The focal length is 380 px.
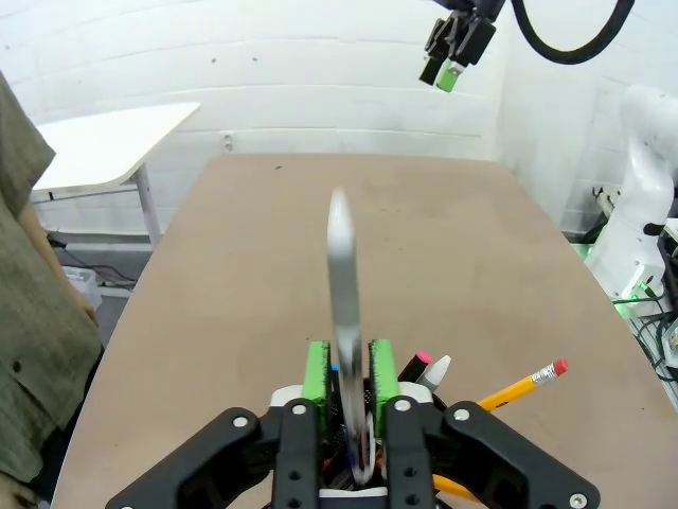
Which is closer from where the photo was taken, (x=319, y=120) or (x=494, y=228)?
(x=494, y=228)

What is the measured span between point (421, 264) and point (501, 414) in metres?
0.208

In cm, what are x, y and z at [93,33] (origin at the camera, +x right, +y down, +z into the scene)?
(-110.9, -102.4, 126.6)

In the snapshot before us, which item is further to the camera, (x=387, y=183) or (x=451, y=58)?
(x=387, y=183)

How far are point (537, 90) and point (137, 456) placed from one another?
176.3 cm

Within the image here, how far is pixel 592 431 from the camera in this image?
26.9 cm

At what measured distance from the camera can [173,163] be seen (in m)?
1.686

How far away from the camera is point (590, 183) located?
181.7cm

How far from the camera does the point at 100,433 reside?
0.842 feet

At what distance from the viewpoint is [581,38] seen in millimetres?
1256

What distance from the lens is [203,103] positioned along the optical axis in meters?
1.529

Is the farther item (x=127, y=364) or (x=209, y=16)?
(x=209, y=16)

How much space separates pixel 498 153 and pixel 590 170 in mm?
715

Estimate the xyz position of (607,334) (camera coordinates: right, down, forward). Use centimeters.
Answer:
(31.1, 8.7, 36.2)

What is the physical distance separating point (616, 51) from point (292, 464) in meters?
2.220

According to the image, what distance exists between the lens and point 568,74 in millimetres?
1337

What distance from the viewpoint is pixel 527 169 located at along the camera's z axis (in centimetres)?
160.6

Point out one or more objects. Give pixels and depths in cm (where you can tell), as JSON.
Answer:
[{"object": "pink-tipped pen", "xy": [424, 358]}, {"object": "silver-white pen", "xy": [343, 285]}, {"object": "pencil", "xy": [524, 385], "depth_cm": 15.9}]
